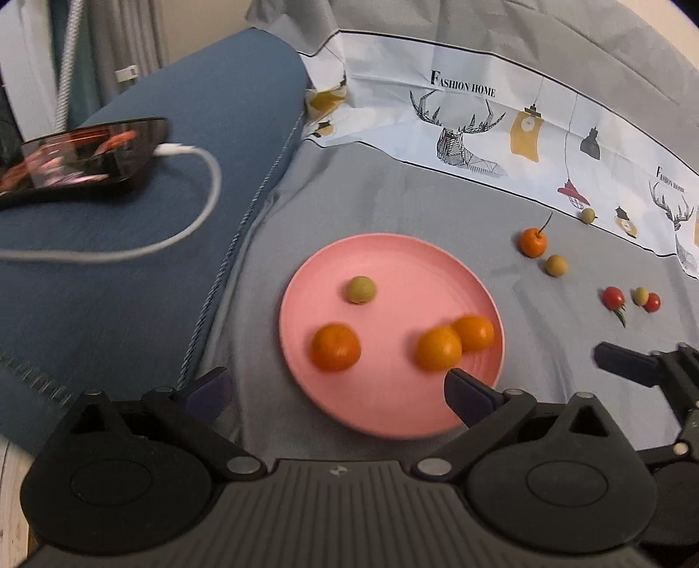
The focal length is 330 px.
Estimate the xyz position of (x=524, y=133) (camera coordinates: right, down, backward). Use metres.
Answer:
(0.361, -0.312, -0.509)

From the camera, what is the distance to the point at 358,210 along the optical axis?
14.85 inches

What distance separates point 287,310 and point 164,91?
25.0 cm

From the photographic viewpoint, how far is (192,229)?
0.163 metres

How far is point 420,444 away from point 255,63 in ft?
1.521

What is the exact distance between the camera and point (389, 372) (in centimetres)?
26.7

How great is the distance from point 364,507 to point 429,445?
0.702 feet

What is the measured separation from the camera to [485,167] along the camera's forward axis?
0.481 m

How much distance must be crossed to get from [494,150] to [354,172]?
0.962ft

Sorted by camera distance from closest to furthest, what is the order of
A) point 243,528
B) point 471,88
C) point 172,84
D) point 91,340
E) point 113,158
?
point 243,528 → point 91,340 → point 113,158 → point 172,84 → point 471,88

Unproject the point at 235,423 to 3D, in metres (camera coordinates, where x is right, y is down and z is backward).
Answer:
(-0.078, 0.097, -0.218)

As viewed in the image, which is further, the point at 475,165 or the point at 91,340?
the point at 475,165

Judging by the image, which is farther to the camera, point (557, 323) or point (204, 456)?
point (557, 323)

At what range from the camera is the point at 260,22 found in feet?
1.424

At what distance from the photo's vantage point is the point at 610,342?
11.92 inches

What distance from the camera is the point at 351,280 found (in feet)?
1.006

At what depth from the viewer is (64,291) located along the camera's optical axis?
0.124 metres

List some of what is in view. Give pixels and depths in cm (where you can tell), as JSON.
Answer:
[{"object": "small green fruit", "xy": [640, 296]}, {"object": "stemmed orange", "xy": [533, 243], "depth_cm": 36.7}, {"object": "plate", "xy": [393, 419], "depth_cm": 23.7}, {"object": "grey cloth", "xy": [393, 192], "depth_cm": 41.1}, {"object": "yellow-green fruit", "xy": [557, 265], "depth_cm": 35.2}]
